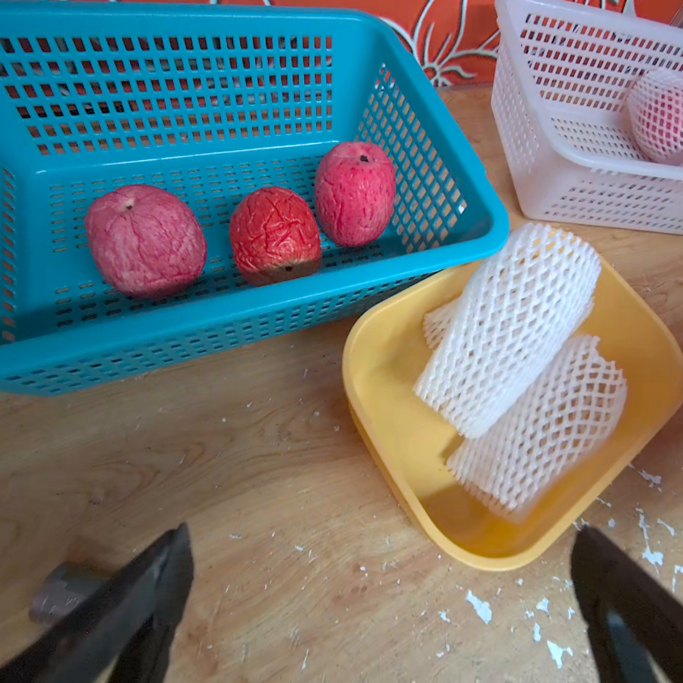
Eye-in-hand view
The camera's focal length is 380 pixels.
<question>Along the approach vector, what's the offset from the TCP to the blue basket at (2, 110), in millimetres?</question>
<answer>256</answer>
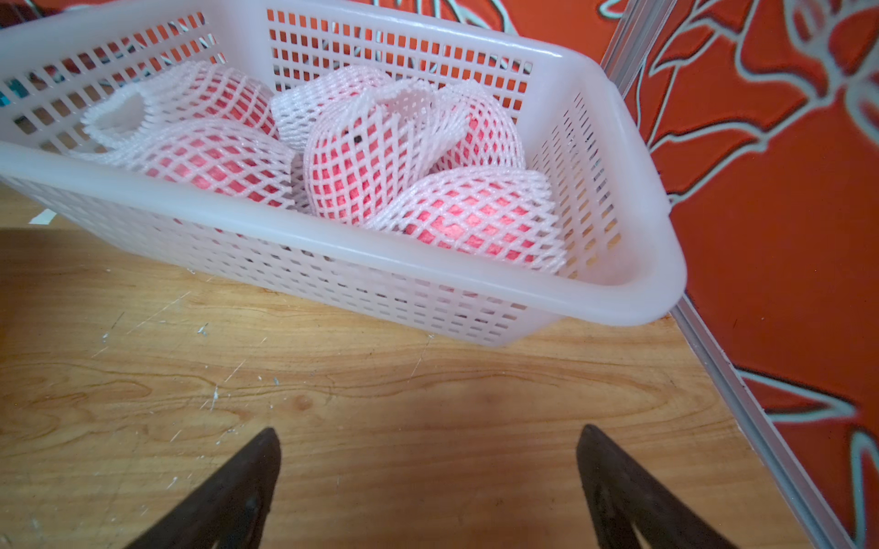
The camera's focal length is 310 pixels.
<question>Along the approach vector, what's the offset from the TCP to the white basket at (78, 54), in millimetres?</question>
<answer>163</answer>
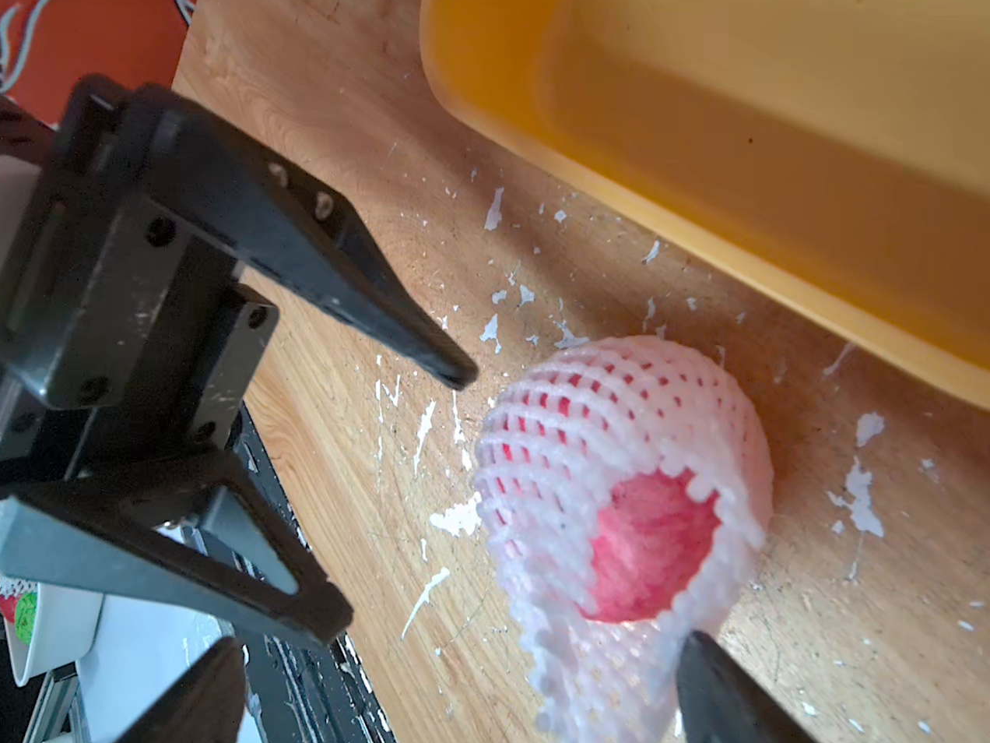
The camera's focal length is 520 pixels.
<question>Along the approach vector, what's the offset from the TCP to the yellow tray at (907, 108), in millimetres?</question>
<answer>104</answer>
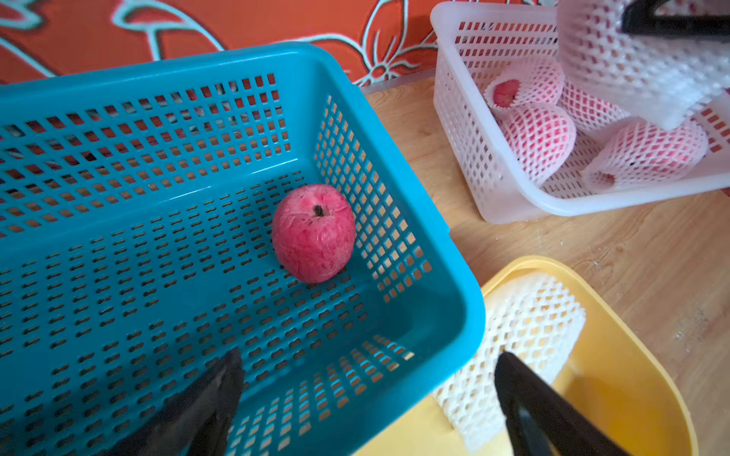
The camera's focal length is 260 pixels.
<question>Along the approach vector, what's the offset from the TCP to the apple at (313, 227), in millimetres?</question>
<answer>102</answer>
